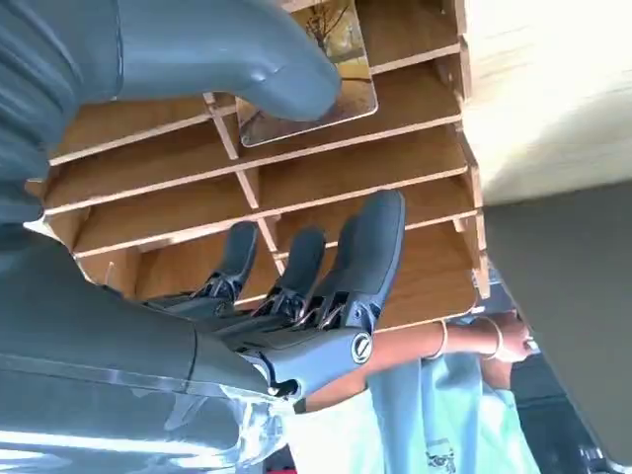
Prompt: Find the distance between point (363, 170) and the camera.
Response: 0.204 metres

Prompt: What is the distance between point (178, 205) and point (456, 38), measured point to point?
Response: 0.152 metres

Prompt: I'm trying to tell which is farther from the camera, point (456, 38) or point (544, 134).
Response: point (544, 134)

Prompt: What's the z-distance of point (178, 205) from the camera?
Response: 0.223 metres

